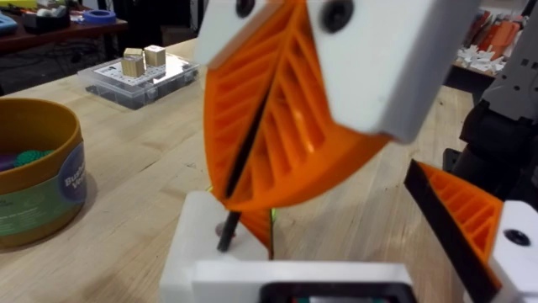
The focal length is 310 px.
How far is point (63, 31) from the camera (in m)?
1.34
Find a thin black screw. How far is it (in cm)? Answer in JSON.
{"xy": [229, 231], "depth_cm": 14.7}
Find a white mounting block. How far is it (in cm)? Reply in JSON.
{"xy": [202, 244], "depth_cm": 13.3}
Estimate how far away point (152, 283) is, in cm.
28.7
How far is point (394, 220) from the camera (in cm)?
39.5
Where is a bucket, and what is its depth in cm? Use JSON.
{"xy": [38, 181], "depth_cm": 26.4}
